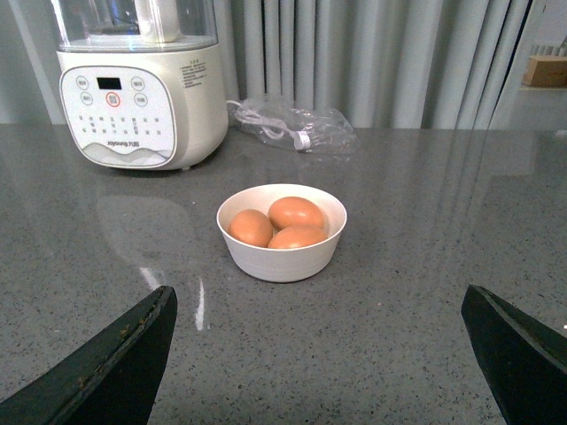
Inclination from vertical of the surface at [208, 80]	1 degree
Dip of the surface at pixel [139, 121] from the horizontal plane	89 degrees
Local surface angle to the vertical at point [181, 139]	5 degrees
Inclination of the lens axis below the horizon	30 degrees
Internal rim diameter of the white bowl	0.11 metres
